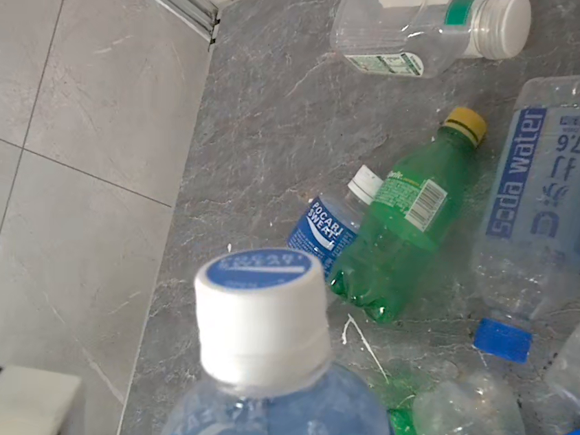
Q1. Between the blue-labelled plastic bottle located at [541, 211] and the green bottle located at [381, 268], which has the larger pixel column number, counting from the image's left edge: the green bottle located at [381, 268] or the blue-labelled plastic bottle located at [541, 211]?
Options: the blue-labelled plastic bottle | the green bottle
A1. the blue-labelled plastic bottle

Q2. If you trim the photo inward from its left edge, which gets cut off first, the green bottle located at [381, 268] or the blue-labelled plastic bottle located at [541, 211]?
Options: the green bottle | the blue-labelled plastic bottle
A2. the green bottle

